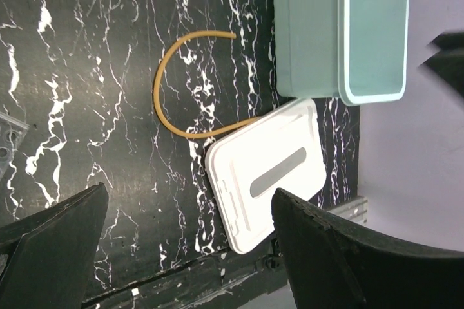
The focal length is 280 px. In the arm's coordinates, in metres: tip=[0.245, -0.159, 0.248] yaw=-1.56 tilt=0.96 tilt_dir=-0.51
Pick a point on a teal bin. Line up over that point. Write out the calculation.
Teal bin: at (341, 37)
Where the gripper would land: (78, 157)
Error right in the image ≈ 0.321 m
Error up in the image ≈ 0.168 m
Image right, in the arm's axes = (cos(yaw), sin(yaw)) = (cos(-1.56), sin(-1.56)) = (0.011, -1.000)
Image up, in the arm's axes = (-sin(yaw), cos(yaw)) = (1.000, 0.011)
Move = error right * image right + error up * image up = 0.321 * (0.011, -1.000) + 0.168 * (1.000, 0.011) = (0.172, -0.319) m
New position = tip + move = (0.245, -0.159) + (0.172, -0.319) = (0.417, -0.478) m
Distance to move = sqrt(0.172^2 + (-0.319)^2) = 0.362 m
Lined up already (within 0.02 m)? 0.362 >= 0.02, so no
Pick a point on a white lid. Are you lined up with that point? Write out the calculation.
White lid: at (265, 158)
Where the gripper would land: (78, 157)
Error right in the image ≈ 0.317 m
Error up in the image ≈ -0.013 m
Image right, in the arm's axes = (cos(yaw), sin(yaw)) = (cos(-1.56), sin(-1.56)) = (0.011, -1.000)
Image up, in the arm's axes = (-sin(yaw), cos(yaw)) = (1.000, 0.011)
Move = error right * image right + error up * image up = 0.317 * (0.011, -1.000) + (-0.013) * (1.000, 0.011) = (-0.010, -0.317) m
New position = tip + move = (0.245, -0.159) + (-0.010, -0.317) = (0.235, -0.476) m
Distance to move = sqrt((-0.010)^2 + (-0.317)^2) = 0.317 m
Lined up (within 0.02 m)? 0.317 >= 0.02, so no
